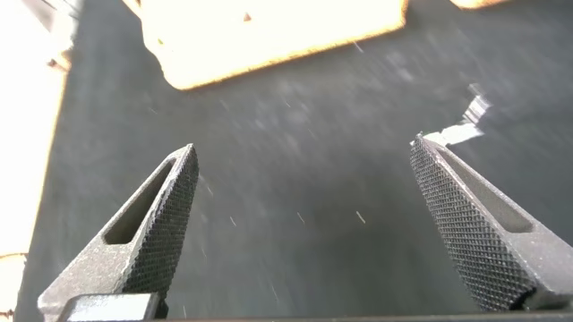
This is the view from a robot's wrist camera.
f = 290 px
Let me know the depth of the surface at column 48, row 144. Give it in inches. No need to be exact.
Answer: Somewhere near 16 inches.
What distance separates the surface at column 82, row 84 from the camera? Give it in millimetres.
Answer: 481 millimetres, roughly.
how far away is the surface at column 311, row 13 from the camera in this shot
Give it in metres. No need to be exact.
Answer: Somewhere near 0.40 metres.
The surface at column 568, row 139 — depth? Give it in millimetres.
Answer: Close to 333 millimetres.
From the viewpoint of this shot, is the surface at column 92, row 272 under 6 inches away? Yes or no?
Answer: Yes.
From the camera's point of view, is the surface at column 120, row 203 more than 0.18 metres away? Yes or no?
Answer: Yes.
